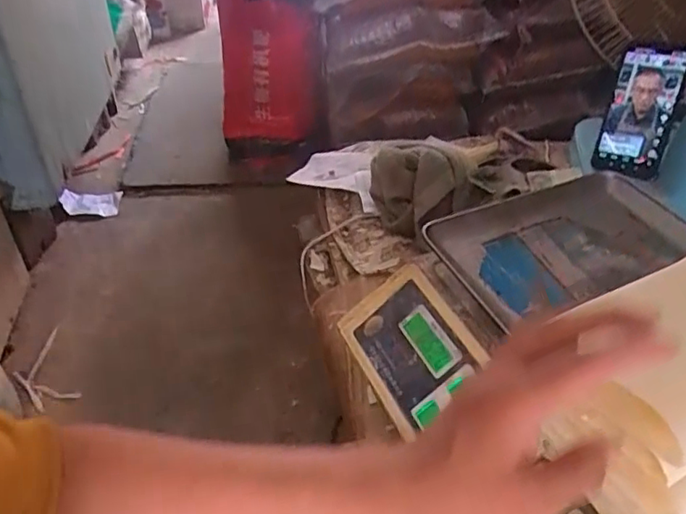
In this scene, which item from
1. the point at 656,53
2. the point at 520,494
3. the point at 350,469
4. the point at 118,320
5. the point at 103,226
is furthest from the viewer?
the point at 103,226

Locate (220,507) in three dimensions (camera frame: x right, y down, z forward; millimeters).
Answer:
(-61, 124, 281)

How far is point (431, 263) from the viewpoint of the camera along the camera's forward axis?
0.532 metres

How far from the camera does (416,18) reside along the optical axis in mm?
1470

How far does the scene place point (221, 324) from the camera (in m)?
1.182

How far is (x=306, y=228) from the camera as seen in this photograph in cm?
81.2

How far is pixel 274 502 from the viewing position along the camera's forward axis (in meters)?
0.278

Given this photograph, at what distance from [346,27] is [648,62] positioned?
94.8 centimetres

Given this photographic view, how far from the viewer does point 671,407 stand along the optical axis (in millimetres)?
315

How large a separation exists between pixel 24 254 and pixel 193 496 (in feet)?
3.876

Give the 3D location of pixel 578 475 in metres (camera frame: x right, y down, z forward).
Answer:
(0.102, 0.095, 0.257)

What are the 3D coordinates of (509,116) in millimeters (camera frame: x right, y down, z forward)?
(480, -407, 1708)

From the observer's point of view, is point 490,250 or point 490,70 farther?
point 490,70

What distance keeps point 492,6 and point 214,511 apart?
141.5 cm

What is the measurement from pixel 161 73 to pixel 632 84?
6.637 ft

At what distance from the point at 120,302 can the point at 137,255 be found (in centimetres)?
16.3

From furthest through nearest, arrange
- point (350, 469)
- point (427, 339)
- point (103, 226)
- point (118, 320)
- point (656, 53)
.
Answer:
point (103, 226) → point (118, 320) → point (656, 53) → point (427, 339) → point (350, 469)

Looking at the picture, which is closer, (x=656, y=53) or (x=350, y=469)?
(x=350, y=469)

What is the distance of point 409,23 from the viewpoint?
149.2 cm

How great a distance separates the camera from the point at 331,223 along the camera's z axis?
763 millimetres

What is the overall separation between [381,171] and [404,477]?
51.1cm

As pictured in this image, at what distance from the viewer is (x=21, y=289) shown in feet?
3.886

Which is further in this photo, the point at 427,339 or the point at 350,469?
the point at 427,339
